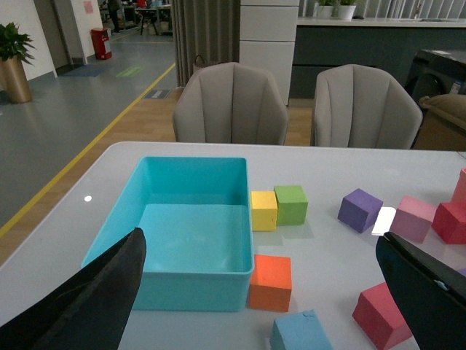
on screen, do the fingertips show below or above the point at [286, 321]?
The fingertips appear above the point at [286, 321] in the picture.

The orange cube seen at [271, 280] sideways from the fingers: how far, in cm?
My estimate is 4.9 cm to the right.

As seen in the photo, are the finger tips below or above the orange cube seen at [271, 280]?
The finger tips appear above the orange cube seen at [271, 280] in the photo.

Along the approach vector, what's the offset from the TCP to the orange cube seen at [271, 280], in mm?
About 220 mm, forward only.

